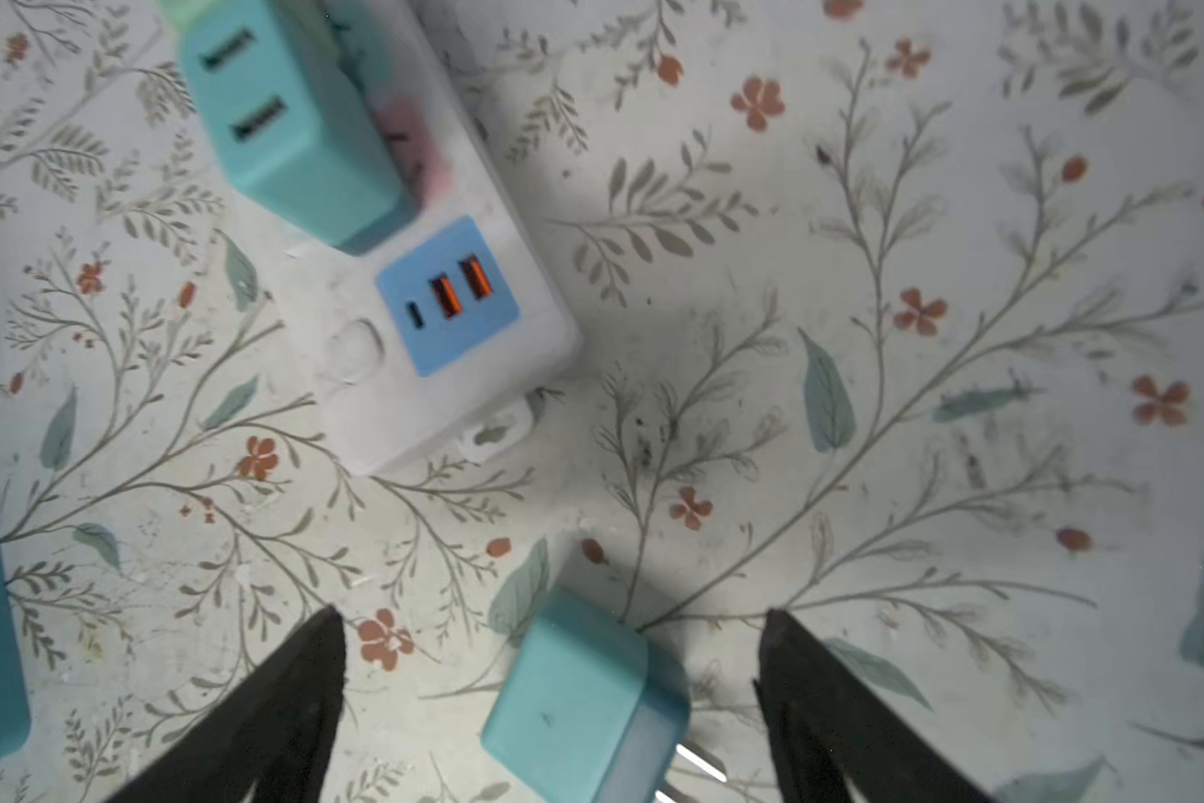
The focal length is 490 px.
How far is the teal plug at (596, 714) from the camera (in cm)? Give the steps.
Real size ≈ 4.5 cm
Opposite edges: (509, 674), (675, 750)
Apparent size = √((675 - 509)² + (750 - 674)²) = 183 px
Depth = focal length · real size / apparent size = 490 · 4.5 / 183 = 12.0 cm
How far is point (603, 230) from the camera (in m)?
0.164
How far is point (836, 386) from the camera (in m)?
0.146
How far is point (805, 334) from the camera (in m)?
0.150
